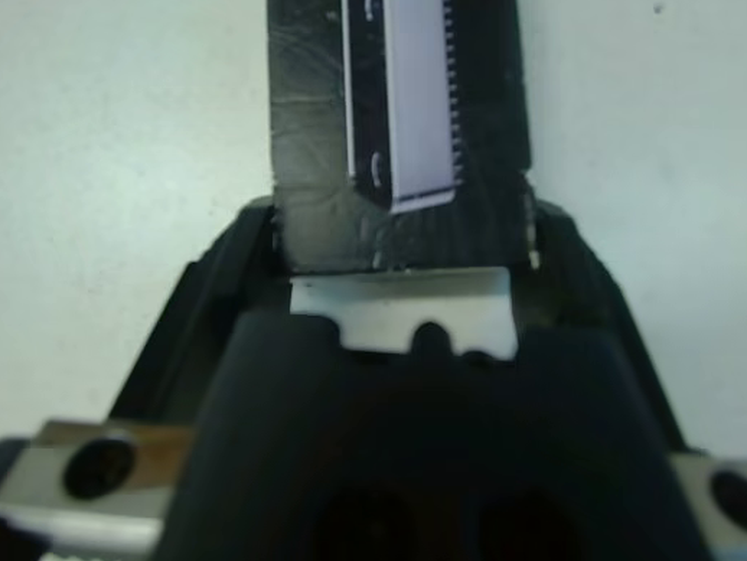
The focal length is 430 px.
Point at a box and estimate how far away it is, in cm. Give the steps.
Pixel: (401, 157)
Edges: (270, 85), (522, 73)
Size in pixels = sqrt((522 - 270)**2 + (85 - 73)**2) = 252 px
Physical size ~ 5.5 cm
Depth = focal length * physical size / size in pixels = 430 * 5.5 / 252 = 9.4 cm
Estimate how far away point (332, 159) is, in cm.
9.2
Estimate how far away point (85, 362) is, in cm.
10.1
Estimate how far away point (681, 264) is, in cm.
11.9
